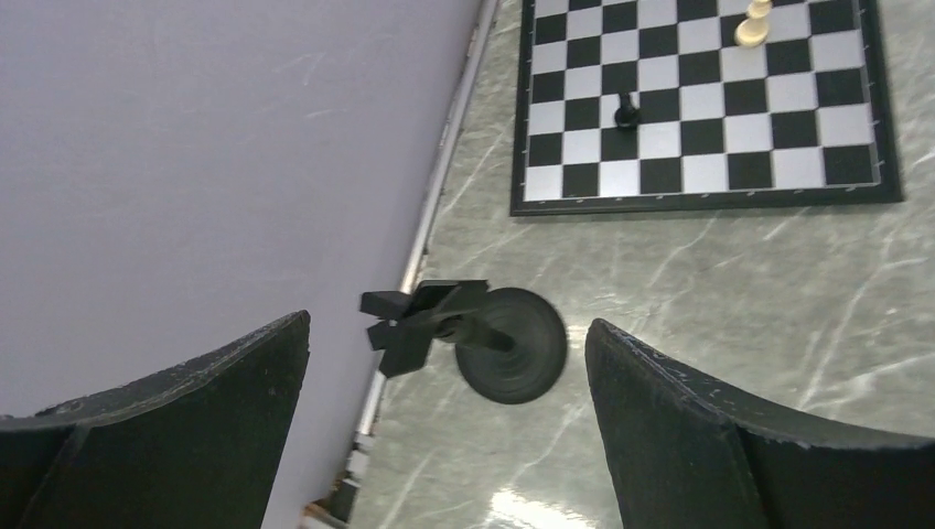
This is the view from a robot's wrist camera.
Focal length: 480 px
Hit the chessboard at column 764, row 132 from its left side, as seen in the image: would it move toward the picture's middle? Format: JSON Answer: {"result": "no"}
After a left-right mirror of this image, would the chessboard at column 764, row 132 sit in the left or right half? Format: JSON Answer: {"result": "left"}
